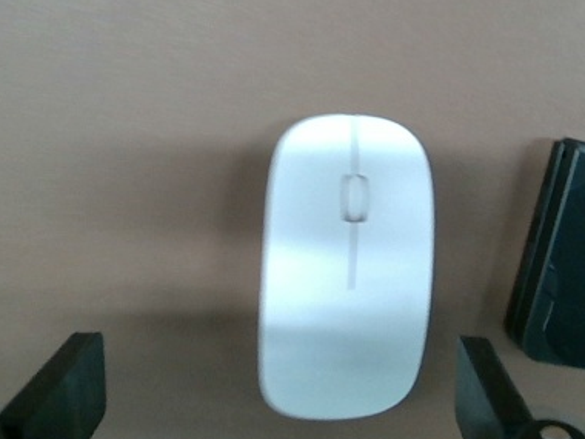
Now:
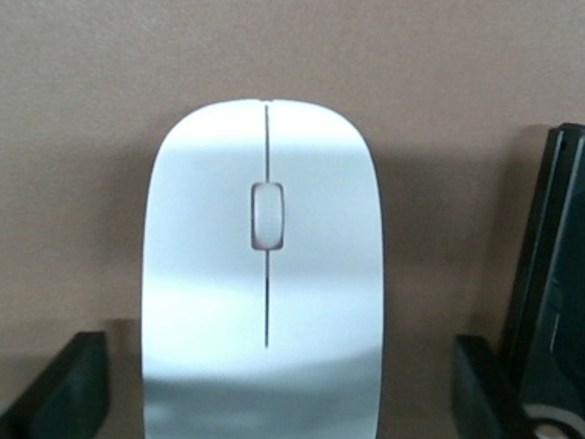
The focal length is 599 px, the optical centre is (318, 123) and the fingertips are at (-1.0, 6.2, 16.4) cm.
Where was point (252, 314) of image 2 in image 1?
[341, 271]
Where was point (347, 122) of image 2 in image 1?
[409, 133]
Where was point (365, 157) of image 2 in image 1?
[423, 159]
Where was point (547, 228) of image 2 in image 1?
[549, 214]
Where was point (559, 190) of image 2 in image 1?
[559, 186]
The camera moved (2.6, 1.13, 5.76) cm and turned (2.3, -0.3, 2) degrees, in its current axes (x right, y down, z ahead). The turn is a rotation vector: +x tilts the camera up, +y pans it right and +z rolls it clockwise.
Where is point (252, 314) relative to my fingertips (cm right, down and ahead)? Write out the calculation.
In image 1: (341, 271)
Lens distortion: small
With the camera's turn undone = (341, 271) rotated by (-2.3, 0.3, -2) degrees = (350, 296)
Parallax in x = 350 − 252 = 98 px
Pixels from centre = 350 − 318 = 32 px
Depth = (focal length × move right − pixels from centre × move ahead) / parallax = (599 × 2.6 − 32 × 5.76) / 98 = (1557.4 − 184.32) / 98 = 1373.08 / 98 = 14.0 cm
Right of the camera = (x − centre x) × depth / focal length = (252 − 318) × 14.0 / 599 = -1.5 cm
Down from the camera = (y − centre y) × depth / focal length = (314 − 123) × 14.0 / 599 = 4.5 cm
Offset = (right, down, depth) − fingertips = (-1.5, 4.5, 14.0) − (-1.0, 6.2, 16.4) = (-0.5, -1.7, -2.4) cm
Between the fingers? no
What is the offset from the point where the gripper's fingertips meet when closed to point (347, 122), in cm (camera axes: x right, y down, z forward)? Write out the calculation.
In image 1: (409, 133)
Lens distortion: small
With the camera's turn undone = (409, 133) rotated by (-2.3, 0.3, -2) degrees = (413, 154)
Parallax in x = 413 − 347 = 66 px
Pixels from centre = 413 − 318 = 95 px
Depth = (focal length × move right − pixels from centre × move ahead) / parallax = (599 × 2.6 − 95 × 5.76) / 66 = (1557.4 − 547.2) / 66 = 1010.2 / 66 = 15.3 cm
Right of the camera = (x − centre x) × depth / focal length = (347 − 318) × 15.3 / 599 = 0.7 cm
Down from the camera = (y − centre y) × depth / focal length = (122 − 123) × 15.3 / 599 = 0.0 cm
Offset = (right, down, depth) − fingertips = (0.7, 0.0, 15.3) − (-1.0, 6.2, 16.4) = (1.7, -6.2, -1.1) cm
Between the fingers? no
